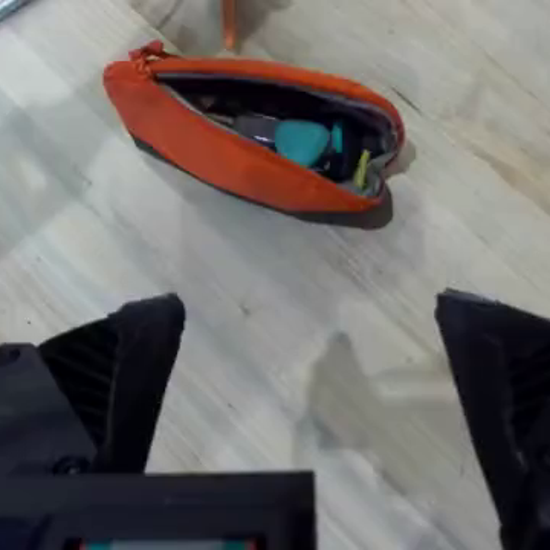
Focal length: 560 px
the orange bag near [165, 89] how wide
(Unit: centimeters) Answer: Maybe 9.7 centimeters.
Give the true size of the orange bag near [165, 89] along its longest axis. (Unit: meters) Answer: It measures roughly 0.220 meters.
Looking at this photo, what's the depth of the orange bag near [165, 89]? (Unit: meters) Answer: The camera is 0.387 meters from the orange bag near [165, 89].
